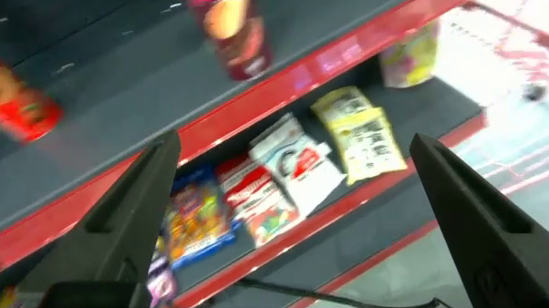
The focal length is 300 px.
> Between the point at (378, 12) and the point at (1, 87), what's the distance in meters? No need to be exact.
0.50 meters.
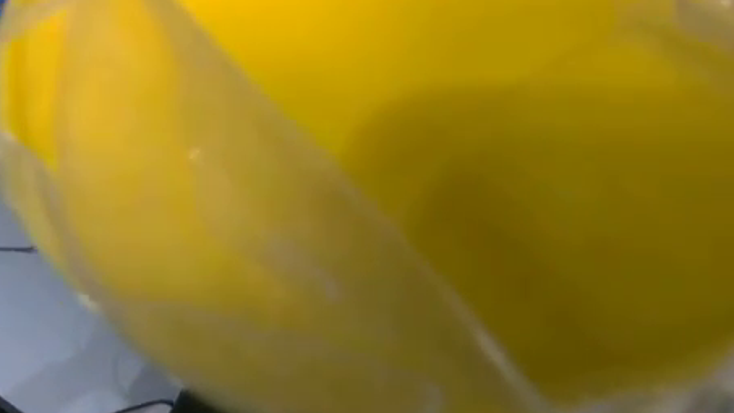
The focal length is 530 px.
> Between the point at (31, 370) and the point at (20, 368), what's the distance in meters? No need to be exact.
0.03 meters.
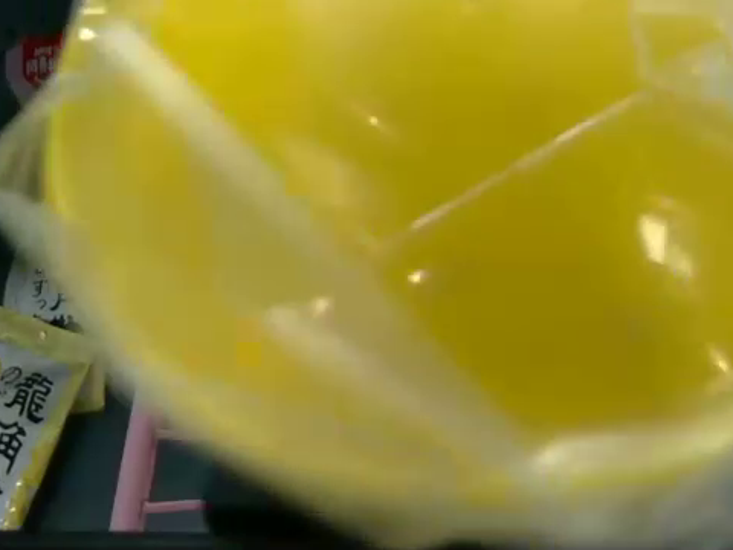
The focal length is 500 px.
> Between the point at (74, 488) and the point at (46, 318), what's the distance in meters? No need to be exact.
0.14 meters.
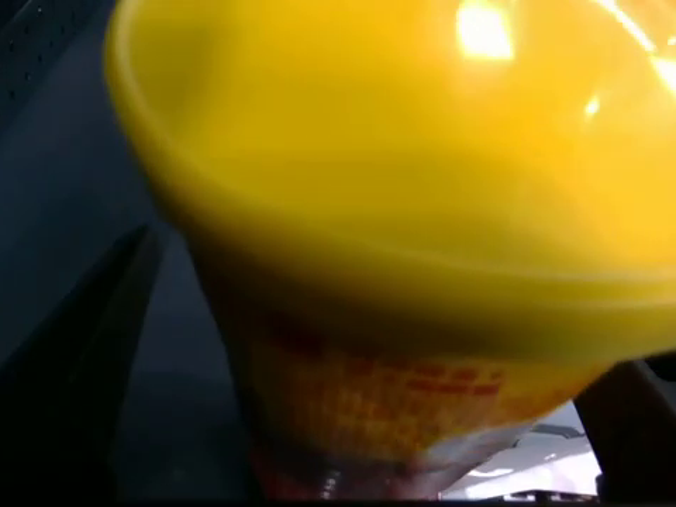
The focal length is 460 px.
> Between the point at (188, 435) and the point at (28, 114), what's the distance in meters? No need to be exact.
0.30 meters.
